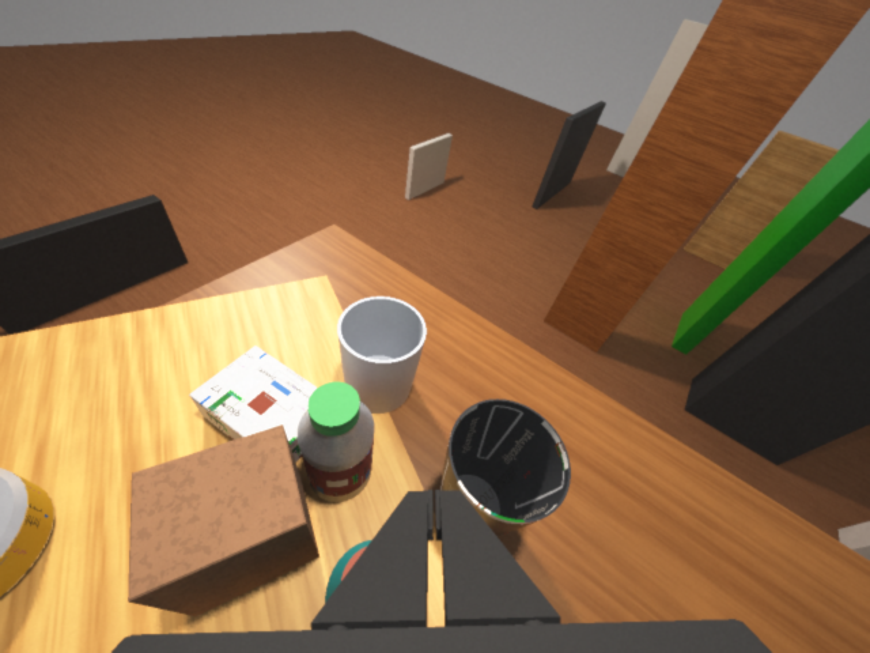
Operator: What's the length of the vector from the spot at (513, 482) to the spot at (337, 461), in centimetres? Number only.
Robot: 13.2
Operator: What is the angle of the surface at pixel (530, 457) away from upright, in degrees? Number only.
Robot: 6
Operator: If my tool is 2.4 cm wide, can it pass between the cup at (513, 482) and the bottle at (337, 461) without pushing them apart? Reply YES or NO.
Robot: YES.
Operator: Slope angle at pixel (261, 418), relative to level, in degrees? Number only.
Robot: 0
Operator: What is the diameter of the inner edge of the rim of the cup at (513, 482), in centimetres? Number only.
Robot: 7.0
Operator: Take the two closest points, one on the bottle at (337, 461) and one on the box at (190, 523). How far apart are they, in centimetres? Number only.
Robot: 0.5
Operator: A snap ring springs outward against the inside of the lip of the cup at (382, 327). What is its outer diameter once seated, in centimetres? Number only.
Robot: 6.6
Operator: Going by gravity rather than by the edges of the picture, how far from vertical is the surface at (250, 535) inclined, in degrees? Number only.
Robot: 90
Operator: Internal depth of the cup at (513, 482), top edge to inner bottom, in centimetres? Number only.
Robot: 10.1
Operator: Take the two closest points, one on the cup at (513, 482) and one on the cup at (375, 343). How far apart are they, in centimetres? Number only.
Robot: 6.7
